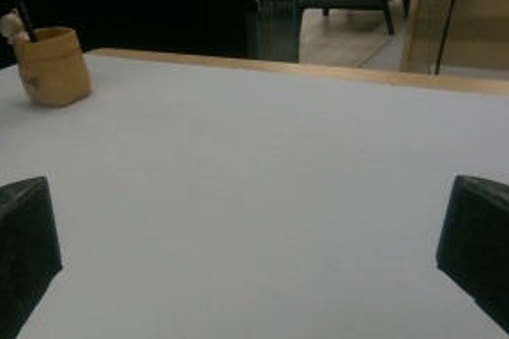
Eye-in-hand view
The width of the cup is 0.078 m.
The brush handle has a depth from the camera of 0.438 m.
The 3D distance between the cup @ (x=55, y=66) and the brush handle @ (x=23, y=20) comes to 0.063 m.
